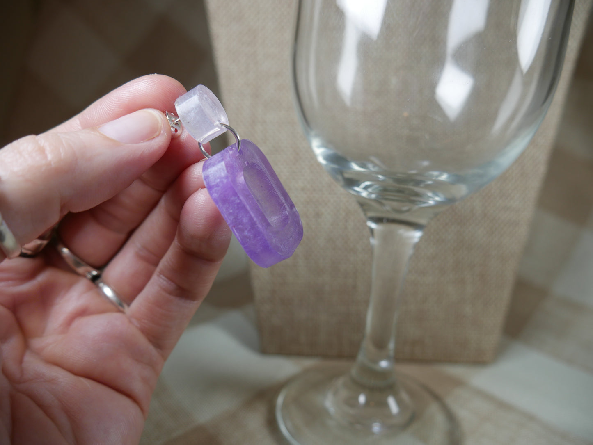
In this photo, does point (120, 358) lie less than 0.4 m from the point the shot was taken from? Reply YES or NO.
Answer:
YES
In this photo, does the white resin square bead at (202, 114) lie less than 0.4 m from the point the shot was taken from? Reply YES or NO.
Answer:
YES
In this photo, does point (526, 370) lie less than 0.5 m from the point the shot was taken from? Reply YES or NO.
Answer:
YES
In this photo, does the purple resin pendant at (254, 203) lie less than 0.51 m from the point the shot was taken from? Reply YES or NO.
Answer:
YES
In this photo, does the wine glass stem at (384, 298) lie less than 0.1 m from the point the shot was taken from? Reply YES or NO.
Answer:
NO
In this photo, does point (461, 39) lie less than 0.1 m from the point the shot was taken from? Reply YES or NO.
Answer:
NO
